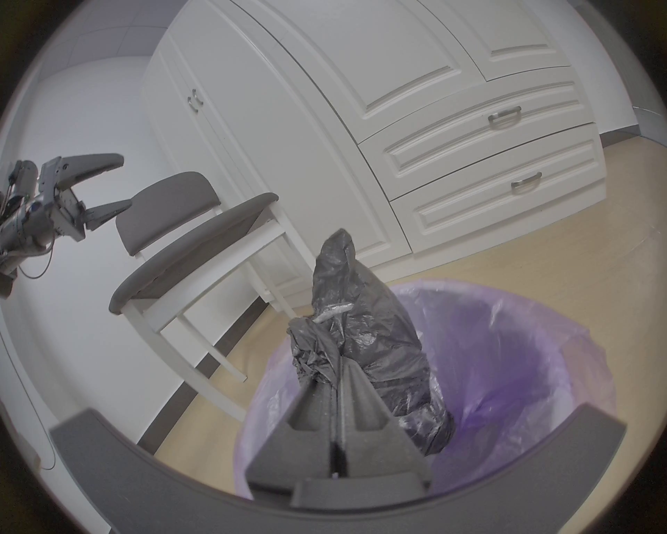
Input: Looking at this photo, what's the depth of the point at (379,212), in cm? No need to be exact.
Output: 52 cm
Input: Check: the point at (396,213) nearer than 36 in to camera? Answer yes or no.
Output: yes
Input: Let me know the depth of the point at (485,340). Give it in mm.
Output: 112 mm
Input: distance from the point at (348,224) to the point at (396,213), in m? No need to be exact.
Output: 0.15 m
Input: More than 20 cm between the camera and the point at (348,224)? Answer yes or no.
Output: yes
